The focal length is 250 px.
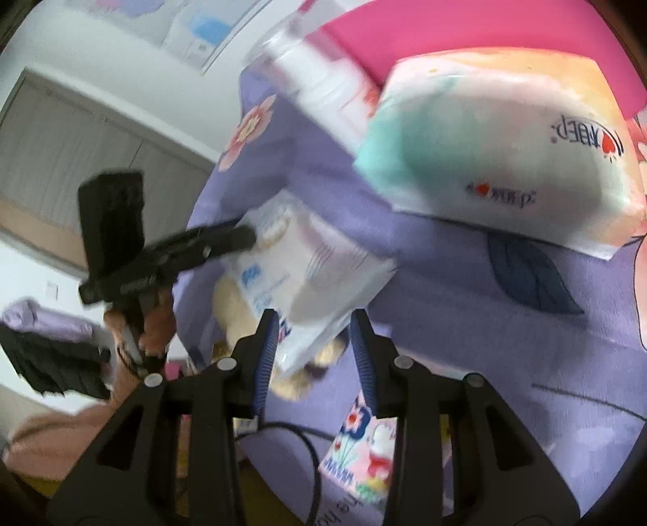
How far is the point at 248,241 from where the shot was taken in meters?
0.181

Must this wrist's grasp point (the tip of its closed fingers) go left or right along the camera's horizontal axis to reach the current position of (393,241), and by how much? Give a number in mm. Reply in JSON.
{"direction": "right", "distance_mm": 43}

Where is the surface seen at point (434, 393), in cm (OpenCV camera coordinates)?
(3.6, 4.2, 6.1)

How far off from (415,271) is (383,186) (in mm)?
46

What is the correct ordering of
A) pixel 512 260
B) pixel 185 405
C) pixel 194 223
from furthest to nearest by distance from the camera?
pixel 194 223 → pixel 512 260 → pixel 185 405

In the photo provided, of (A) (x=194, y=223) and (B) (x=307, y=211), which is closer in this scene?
(B) (x=307, y=211)

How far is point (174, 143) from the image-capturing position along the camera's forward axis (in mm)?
1135

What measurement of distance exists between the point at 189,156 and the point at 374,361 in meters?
1.474

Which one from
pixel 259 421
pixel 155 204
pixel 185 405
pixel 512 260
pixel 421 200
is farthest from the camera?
pixel 155 204

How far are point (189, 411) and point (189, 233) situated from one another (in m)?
0.190

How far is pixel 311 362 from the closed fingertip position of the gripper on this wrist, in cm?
3.9

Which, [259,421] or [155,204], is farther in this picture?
[155,204]

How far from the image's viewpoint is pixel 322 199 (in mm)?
191

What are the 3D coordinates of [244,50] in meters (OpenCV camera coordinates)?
(-0.159, -0.462, 0.408)

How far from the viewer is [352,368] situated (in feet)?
0.427

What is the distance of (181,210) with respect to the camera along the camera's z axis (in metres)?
1.259

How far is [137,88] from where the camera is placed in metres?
0.689

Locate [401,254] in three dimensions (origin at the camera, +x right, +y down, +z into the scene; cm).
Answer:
(4.7, 0.0, 13.0)

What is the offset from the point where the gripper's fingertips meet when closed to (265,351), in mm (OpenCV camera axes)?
(-20, 1, -40)

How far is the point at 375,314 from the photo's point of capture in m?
0.132

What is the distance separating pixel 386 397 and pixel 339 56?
16.1cm

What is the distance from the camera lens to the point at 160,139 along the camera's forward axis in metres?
1.078

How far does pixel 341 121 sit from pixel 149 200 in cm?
137.2

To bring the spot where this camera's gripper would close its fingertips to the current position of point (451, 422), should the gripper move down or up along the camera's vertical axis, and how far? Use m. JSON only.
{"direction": "down", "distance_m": 0.020}

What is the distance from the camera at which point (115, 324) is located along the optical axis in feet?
0.542

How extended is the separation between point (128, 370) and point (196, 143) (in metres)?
1.345

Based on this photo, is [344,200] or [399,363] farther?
[344,200]
